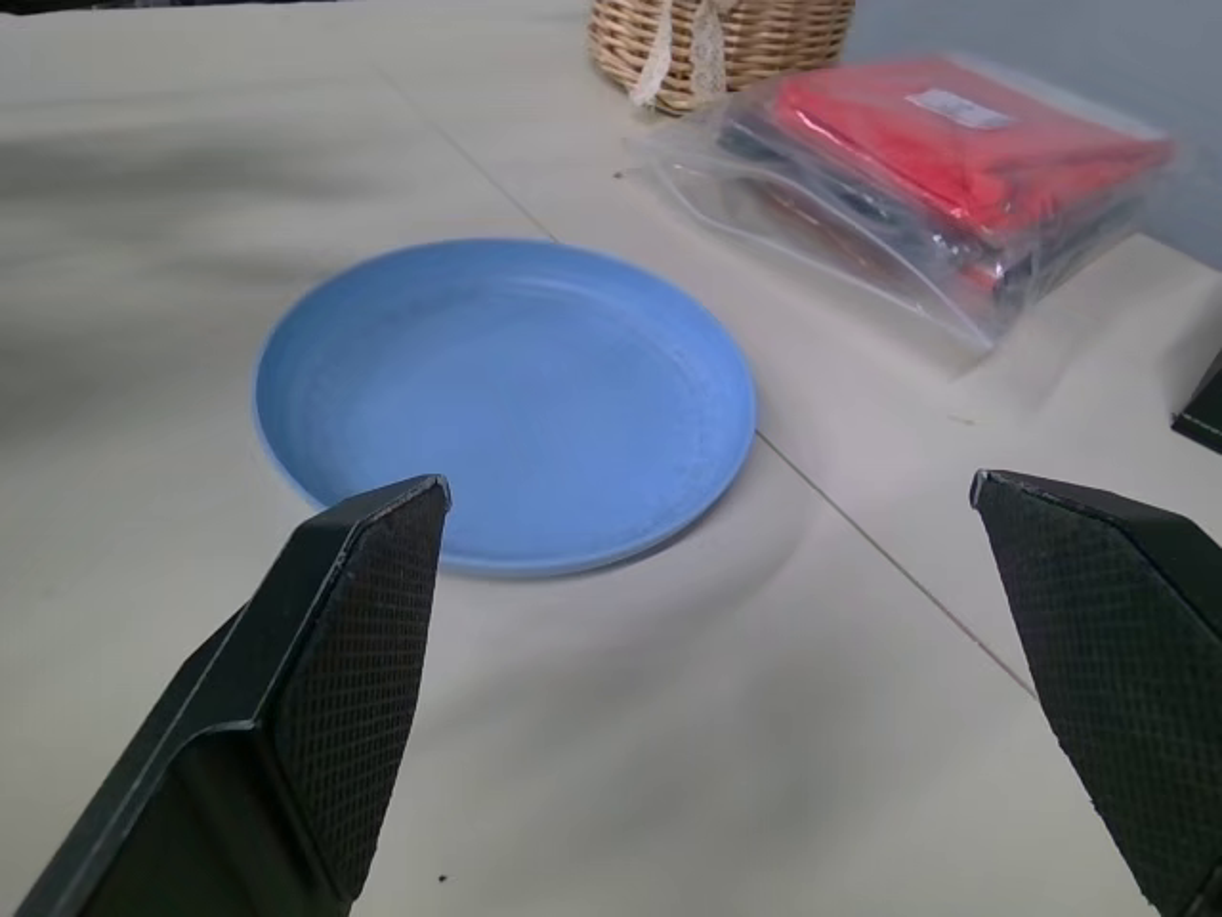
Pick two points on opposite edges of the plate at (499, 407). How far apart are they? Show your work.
Real size ~ 19.3 cm
Edges: (254, 407), (755, 407)
Size in pixels = 755 - 254 = 501 px
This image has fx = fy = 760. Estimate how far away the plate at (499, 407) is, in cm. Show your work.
Distance = focal length * real size / size in pixels = 760 * 19.3 / 501 = 29.3 cm
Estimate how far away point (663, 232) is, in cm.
44.3
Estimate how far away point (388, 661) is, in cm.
7.9
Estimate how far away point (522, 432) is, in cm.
30.5
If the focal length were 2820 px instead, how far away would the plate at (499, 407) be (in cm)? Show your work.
Distance = focal length * real size / size in pixels = 2820 * 19.3 / 501 = 108.6 cm
